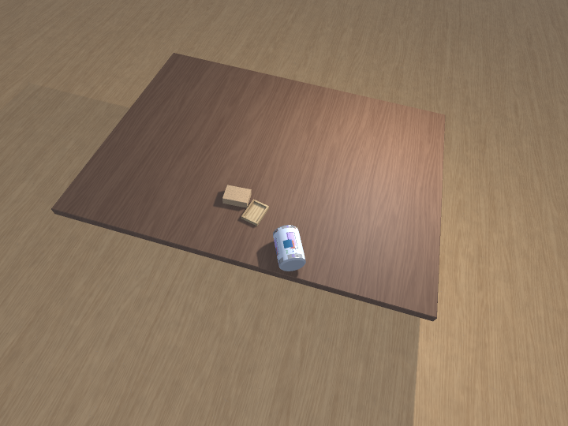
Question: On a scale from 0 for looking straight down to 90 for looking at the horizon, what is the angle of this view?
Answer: Approx. 34°

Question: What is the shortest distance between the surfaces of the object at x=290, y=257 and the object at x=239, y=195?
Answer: Approx. 13.5 cm

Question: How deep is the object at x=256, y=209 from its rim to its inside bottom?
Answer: Approx. 0.8 cm

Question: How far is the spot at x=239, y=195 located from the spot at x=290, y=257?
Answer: Approx. 28.0 cm

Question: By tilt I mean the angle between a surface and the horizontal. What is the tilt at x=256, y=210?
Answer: Approx. 1°

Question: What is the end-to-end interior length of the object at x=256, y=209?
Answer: Approx. 6.3 cm

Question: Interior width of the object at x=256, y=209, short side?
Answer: Approx. 4.5 cm

